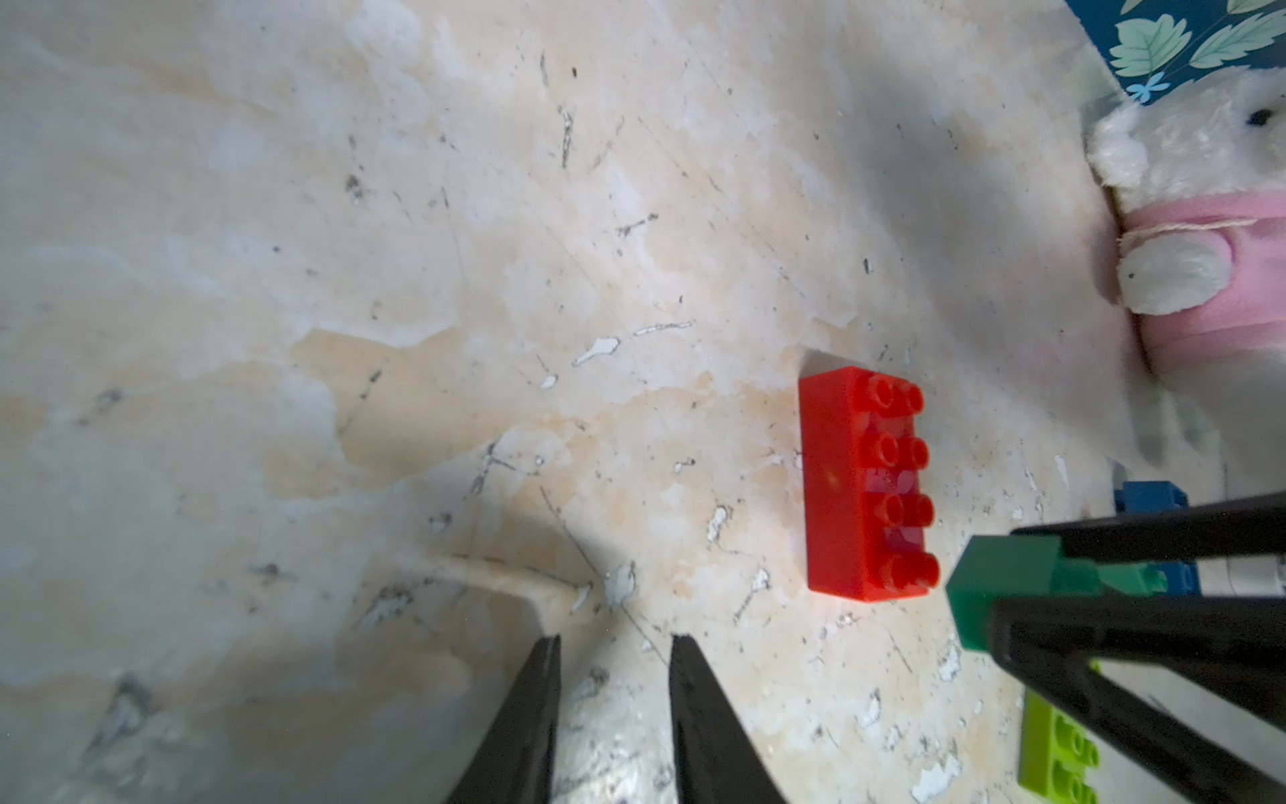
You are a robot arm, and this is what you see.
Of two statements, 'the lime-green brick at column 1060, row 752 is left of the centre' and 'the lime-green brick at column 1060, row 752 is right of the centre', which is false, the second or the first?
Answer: the first
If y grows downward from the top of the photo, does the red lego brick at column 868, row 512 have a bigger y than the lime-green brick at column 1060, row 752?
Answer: no
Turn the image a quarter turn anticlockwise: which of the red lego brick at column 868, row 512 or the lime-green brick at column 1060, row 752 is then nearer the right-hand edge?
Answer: the lime-green brick
